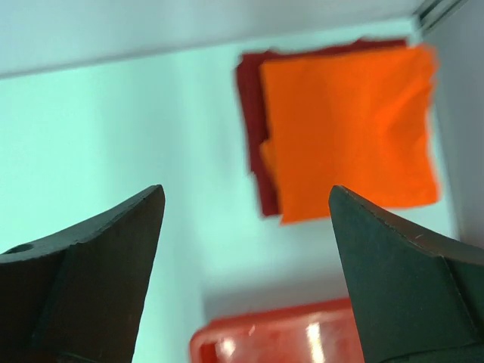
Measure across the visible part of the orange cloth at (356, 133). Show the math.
True span ~ 22.7 cm
Endpoints: (266, 142), (425, 127)
Span in the image = sqrt((425 - 266)**2 + (142 - 127)**2) = 160 px
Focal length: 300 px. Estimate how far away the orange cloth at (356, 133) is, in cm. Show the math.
Depth = focal length * true span / span in the image = 300 * 22.7 / 160 = 42.6 cm
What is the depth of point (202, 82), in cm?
47.4
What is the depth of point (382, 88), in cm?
41.8
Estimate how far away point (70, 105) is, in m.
0.467
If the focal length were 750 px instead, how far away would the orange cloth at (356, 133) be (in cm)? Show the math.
Depth = focal length * true span / span in the image = 750 * 22.7 / 160 = 106.4 cm
